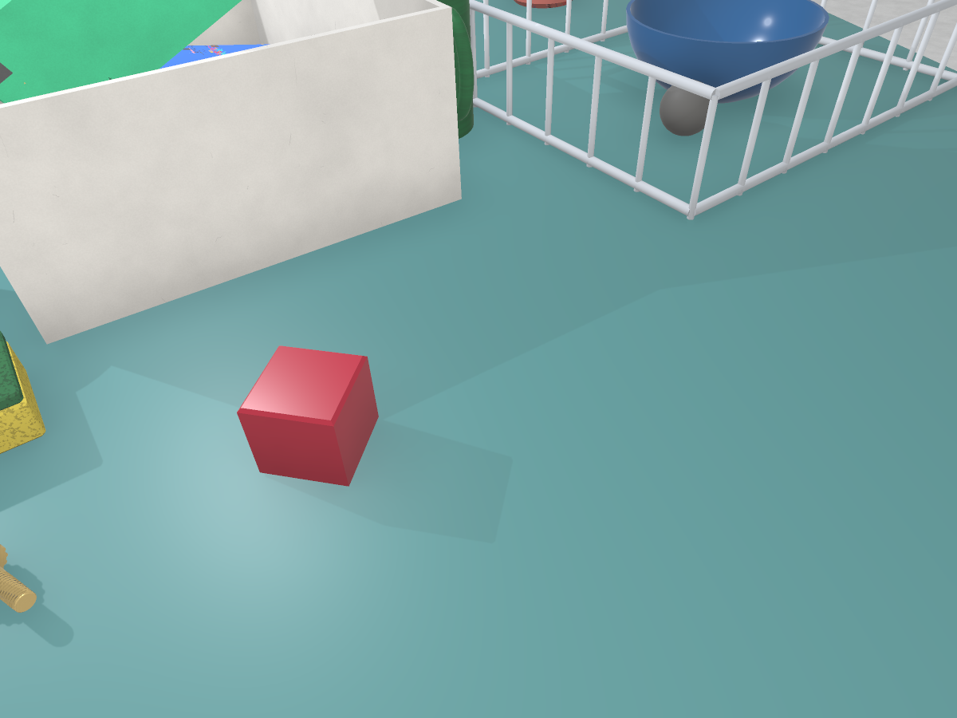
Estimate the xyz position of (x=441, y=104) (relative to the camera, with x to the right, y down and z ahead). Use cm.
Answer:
(-2.2, -15.4, 41.9)

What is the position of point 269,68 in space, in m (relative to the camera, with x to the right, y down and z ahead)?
(-0.106, -0.148, 0.352)

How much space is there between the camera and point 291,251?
16.51 inches

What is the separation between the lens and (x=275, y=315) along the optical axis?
0.381 meters

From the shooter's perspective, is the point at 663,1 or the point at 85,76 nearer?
the point at 85,76

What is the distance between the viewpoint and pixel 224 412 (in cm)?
32.8

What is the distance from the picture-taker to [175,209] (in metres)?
0.366

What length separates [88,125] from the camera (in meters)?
0.322

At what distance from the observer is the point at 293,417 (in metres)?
0.269

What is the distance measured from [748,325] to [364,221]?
235 millimetres

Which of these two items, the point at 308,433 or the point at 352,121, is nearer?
the point at 308,433

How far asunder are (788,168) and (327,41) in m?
0.317

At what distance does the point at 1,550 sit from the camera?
264mm

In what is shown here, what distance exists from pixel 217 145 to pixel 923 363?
0.370 m

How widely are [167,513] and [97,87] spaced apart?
195 millimetres

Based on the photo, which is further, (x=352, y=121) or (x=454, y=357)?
(x=352, y=121)

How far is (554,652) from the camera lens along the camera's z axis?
0.783 ft
